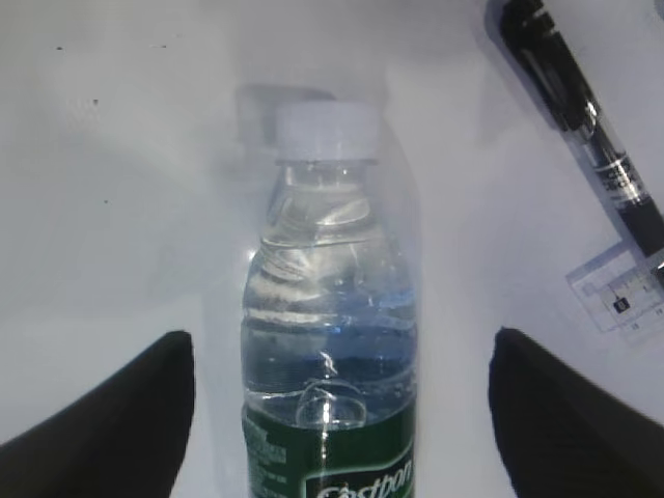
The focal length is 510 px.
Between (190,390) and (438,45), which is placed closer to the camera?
(190,390)

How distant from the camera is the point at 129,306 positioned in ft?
0.673

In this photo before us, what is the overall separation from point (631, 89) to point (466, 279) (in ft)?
0.291

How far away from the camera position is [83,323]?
0.680ft

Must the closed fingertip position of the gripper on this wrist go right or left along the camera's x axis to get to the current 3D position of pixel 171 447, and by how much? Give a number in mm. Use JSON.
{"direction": "left", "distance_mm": 35}

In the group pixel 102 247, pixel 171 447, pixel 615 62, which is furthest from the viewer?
pixel 102 247

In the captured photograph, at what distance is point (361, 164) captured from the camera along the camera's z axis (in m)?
0.153

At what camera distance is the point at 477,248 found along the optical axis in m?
0.196

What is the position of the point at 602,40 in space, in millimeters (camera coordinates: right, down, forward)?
(93, -66, 178)

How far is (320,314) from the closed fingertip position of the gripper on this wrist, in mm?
33

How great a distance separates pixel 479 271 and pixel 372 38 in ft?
0.312

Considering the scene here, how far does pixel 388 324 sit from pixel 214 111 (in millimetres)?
99

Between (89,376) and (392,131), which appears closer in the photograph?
(392,131)

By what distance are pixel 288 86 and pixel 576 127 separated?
10.2 centimetres

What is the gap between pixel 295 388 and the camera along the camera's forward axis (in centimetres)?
15.5

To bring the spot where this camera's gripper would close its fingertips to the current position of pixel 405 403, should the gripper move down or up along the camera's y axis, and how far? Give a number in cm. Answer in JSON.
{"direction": "down", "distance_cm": 2.2}

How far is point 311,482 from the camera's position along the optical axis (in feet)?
0.511

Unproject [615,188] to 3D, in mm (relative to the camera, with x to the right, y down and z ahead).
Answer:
(101, -16, 183)

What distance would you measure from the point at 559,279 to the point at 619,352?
40mm

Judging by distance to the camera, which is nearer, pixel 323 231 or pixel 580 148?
pixel 323 231

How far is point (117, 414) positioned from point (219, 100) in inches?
5.09

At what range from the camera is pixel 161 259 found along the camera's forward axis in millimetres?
200

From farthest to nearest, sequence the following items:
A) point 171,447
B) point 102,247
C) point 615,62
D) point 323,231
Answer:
point 102,247 > point 615,62 > point 323,231 > point 171,447

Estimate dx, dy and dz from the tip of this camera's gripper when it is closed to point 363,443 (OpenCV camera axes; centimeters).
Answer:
(0.7, 3.2, 3.3)

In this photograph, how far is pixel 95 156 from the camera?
19.2 cm

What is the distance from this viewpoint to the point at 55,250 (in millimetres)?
200

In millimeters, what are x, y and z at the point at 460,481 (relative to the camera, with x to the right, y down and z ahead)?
(55, 107, 220)
